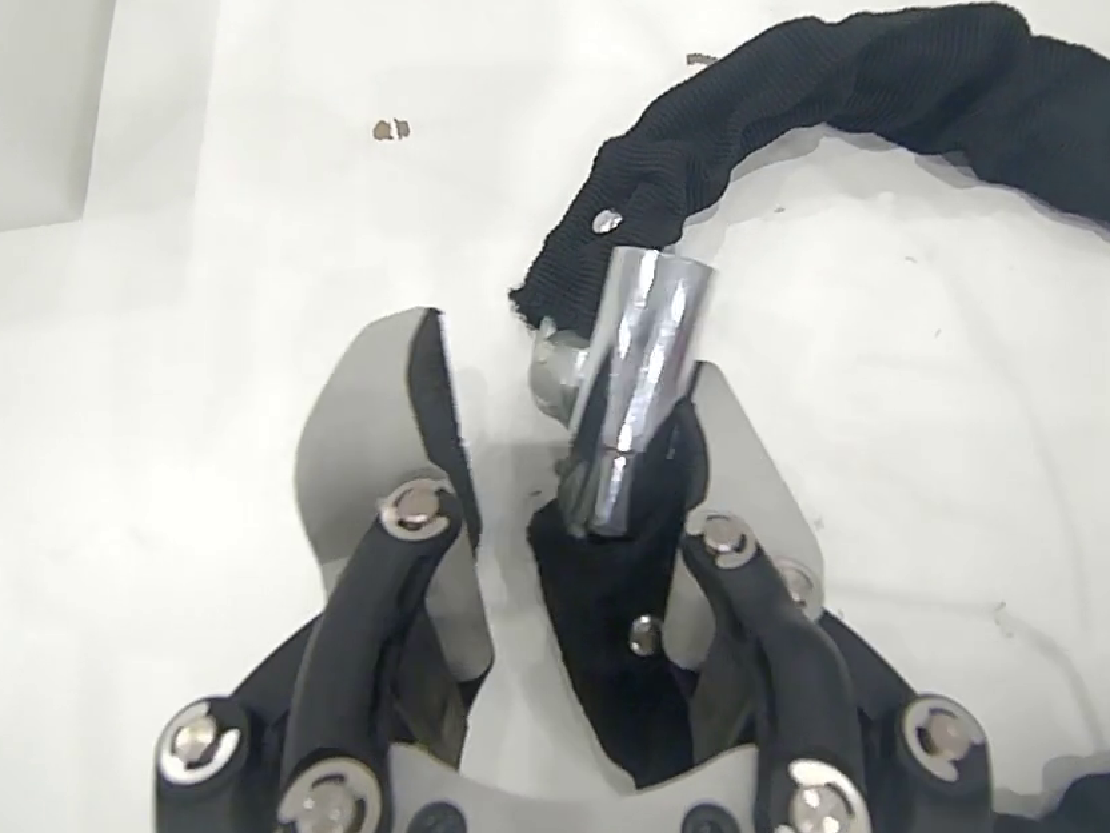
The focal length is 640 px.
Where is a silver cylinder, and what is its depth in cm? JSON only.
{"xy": [637, 371], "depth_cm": 10.7}
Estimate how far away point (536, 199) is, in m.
0.140
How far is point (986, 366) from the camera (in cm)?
12.8
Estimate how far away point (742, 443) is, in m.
0.106
